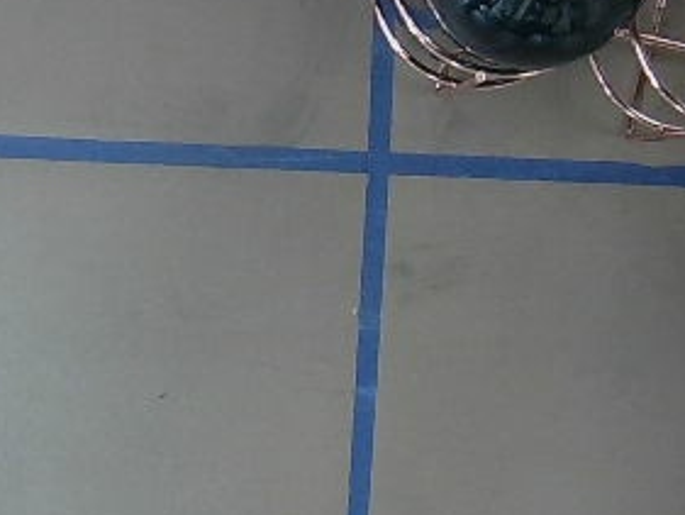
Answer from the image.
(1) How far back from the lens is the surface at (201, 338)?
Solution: Around 0.507 m.
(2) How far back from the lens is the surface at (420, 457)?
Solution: Around 0.516 m.
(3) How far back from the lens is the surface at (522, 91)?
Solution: Around 0.506 m.
